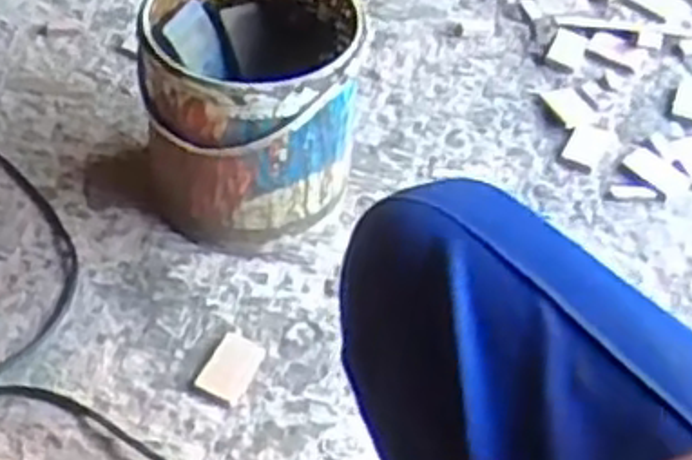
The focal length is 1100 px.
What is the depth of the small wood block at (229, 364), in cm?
85.2
